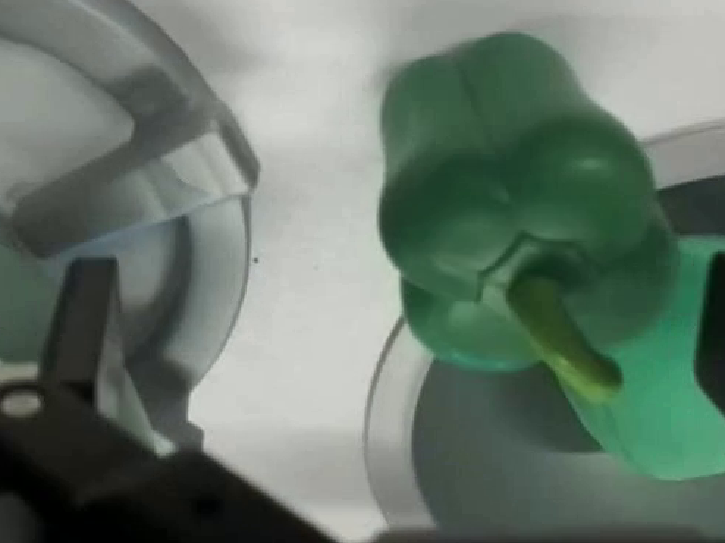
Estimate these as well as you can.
### What depth would a depth sensor at the camera report for the green pepper? I need it in inches.
6.5

### For my lab report, what is the width of the green pepper? I need it in inches.
1.7

